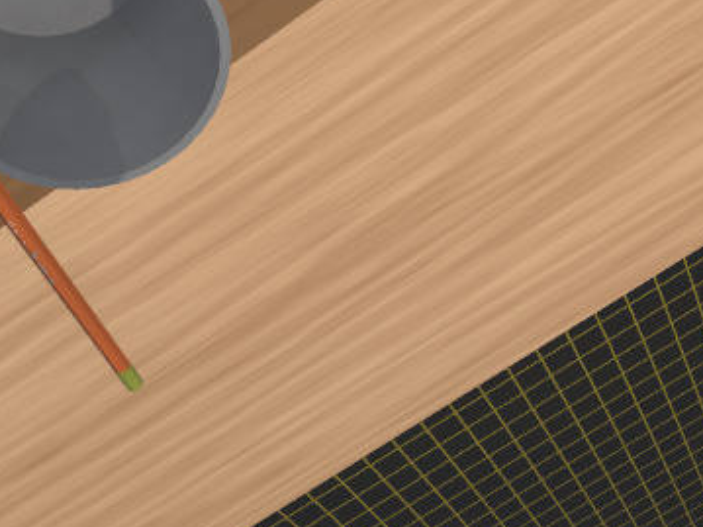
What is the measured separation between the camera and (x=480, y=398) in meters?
1.85

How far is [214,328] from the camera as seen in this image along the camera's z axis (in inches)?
18.88

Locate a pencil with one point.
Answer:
(51, 269)

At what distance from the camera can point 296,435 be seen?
55.0cm

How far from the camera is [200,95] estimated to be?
30.2cm

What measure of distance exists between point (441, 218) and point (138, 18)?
18.6 cm

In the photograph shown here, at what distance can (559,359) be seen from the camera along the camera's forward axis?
1863 mm

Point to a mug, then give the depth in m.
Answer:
[63, 14], 0.357 m

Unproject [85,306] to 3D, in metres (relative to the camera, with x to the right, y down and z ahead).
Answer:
(-0.110, 0.018, 0.437)

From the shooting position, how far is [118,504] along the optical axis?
1.754 feet

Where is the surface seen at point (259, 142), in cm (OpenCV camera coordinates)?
(-3.7, -4.8, 42.3)

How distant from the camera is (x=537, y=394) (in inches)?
75.14

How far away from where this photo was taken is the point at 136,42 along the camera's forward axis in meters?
0.34

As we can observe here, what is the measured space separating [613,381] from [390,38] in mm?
1655
